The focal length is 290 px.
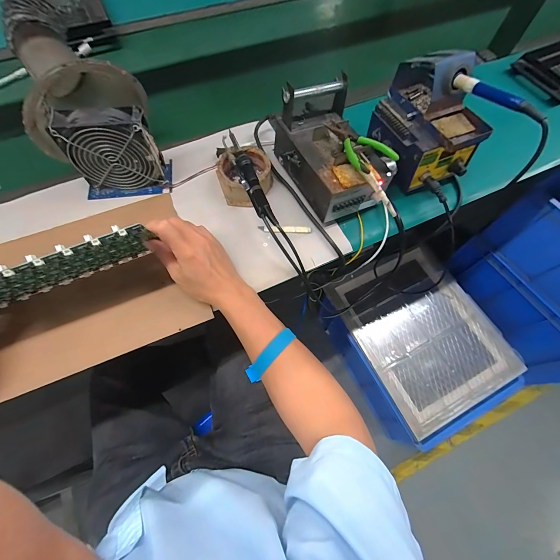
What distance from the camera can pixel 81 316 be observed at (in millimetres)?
400

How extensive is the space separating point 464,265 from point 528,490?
0.81 metres

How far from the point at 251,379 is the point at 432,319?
0.74m

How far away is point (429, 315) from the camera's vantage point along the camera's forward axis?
91.7 cm

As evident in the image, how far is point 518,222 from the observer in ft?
2.57

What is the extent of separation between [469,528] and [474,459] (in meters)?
0.26

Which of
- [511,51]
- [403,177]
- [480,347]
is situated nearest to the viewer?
[403,177]

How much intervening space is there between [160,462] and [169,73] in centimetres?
75.8

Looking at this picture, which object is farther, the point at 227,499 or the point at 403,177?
the point at 403,177

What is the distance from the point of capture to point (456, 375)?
826 mm

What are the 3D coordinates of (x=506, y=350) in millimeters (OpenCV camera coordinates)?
(679, 212, 868)

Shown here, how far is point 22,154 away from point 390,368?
99.6 cm

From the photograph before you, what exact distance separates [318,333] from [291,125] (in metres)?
0.82

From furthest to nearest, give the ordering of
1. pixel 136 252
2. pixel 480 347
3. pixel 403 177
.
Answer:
pixel 480 347 > pixel 403 177 > pixel 136 252

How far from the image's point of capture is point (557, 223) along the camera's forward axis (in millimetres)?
706

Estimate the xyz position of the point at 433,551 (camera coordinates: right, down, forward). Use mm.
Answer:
(507, 894, 954)

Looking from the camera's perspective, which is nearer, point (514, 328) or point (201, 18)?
point (201, 18)

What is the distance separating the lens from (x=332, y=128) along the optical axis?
0.42 meters

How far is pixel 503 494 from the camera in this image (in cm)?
102.5

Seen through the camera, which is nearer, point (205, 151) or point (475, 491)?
point (205, 151)

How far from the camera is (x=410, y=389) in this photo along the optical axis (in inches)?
33.24

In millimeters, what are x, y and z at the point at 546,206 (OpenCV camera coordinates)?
(652, -180, 706)

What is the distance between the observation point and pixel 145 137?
1.336ft
